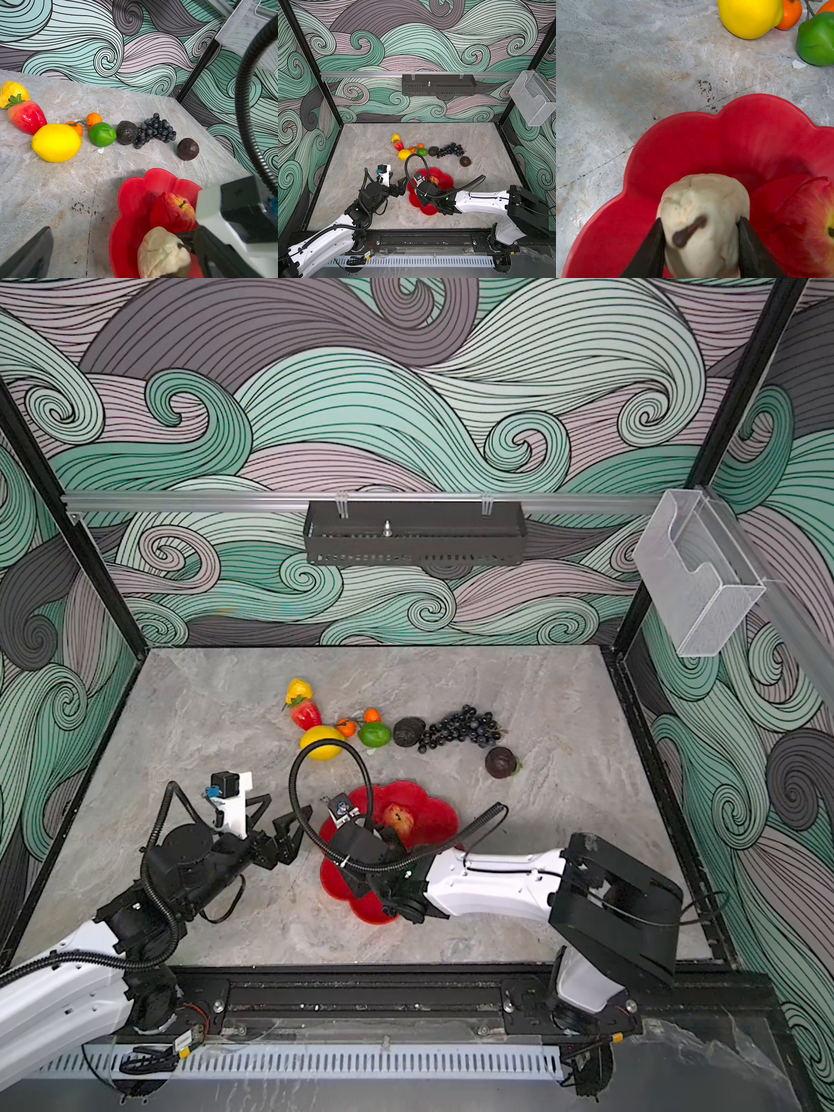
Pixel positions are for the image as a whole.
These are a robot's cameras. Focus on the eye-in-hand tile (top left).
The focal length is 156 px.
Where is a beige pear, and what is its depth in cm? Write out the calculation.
Location: (161, 252)
Endpoints: (137, 252), (189, 252)
Size in pixels = 189 - 137 = 52 px
Real size ~ 6.2 cm
Depth = focal length * real size / size in pixels = 156 * 6.2 / 52 = 18.6 cm
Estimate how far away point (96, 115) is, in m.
0.39
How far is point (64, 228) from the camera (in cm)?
23.2
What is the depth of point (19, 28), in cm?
42.2
